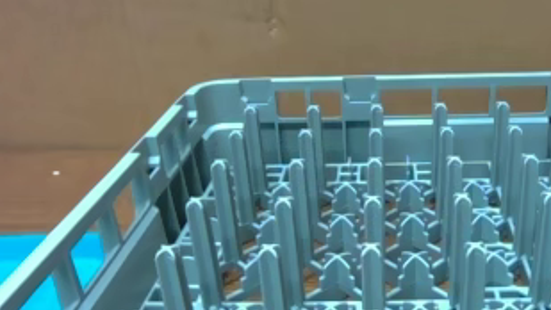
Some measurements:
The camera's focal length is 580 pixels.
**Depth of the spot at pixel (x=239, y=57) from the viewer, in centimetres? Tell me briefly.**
From where the picture was taken, the spot at pixel (x=239, y=57) is about 62.5 centimetres away.

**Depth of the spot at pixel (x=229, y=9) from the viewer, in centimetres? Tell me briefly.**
From where the picture was taken, the spot at pixel (x=229, y=9) is about 60.7 centimetres away.

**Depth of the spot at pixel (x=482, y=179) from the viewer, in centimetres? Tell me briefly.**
From where the picture was taken, the spot at pixel (x=482, y=179) is about 51.4 centimetres away.

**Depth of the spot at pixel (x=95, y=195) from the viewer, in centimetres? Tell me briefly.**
From where the picture was taken, the spot at pixel (x=95, y=195) is about 35.6 centimetres away.

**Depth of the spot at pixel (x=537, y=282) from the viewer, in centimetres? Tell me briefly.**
From where the picture was taken, the spot at pixel (x=537, y=282) is about 34.3 centimetres away.

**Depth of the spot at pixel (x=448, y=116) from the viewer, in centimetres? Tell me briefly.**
From where the picture was taken, the spot at pixel (x=448, y=116) is about 53.0 centimetres away.

